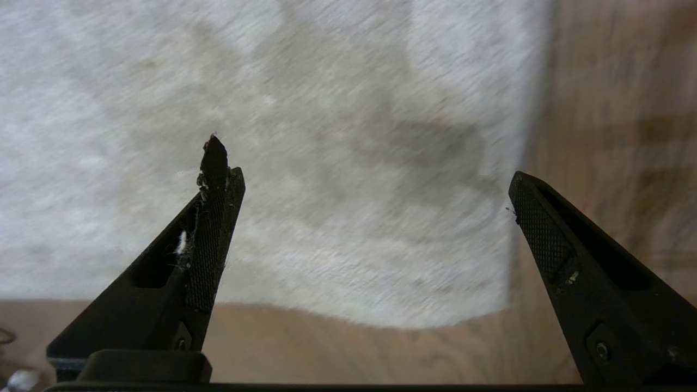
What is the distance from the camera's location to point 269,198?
29.6 centimetres

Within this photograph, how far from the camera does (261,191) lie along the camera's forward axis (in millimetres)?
296

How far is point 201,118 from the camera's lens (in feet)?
0.848
